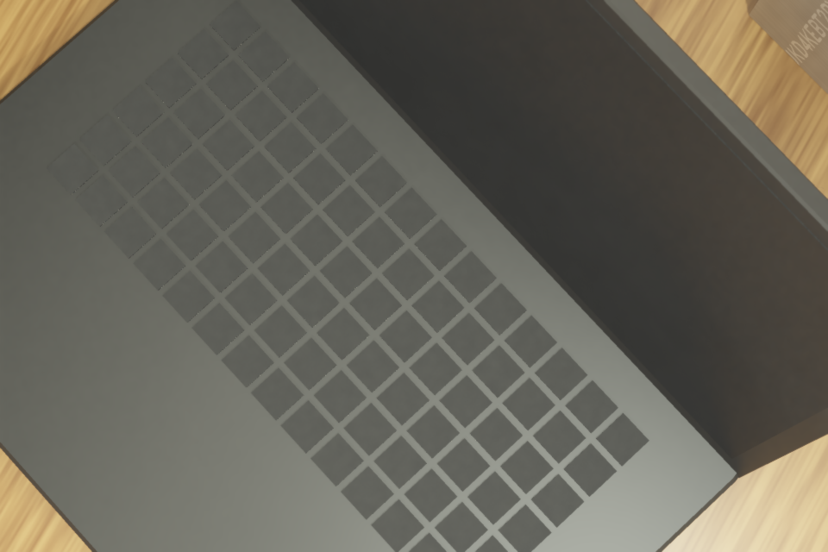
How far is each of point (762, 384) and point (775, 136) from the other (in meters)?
0.155

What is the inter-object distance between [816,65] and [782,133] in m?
0.034

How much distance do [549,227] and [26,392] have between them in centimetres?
23.4

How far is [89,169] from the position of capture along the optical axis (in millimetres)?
747

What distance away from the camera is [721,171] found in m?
0.565

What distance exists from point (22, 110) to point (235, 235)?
0.109m

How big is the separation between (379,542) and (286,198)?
153mm

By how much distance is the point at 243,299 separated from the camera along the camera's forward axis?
73.9 cm

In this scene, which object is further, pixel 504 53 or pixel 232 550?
pixel 232 550

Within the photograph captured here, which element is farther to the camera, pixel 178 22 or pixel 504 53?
pixel 178 22

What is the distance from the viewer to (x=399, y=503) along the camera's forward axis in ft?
2.385

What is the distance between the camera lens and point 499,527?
726 mm

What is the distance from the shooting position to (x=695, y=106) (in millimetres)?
551

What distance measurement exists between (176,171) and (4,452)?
0.462ft

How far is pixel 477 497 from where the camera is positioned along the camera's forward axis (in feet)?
2.386

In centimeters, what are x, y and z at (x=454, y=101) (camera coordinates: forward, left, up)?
(69.4, -1.6, 7.1)

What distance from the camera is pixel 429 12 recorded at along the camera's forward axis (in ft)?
2.153

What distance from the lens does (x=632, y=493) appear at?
2.389 feet

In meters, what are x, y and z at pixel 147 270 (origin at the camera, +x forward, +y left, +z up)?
(0.741, 0.115, 0.002)

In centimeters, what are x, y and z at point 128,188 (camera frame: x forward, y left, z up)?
(74.6, 12.4, 3.8)
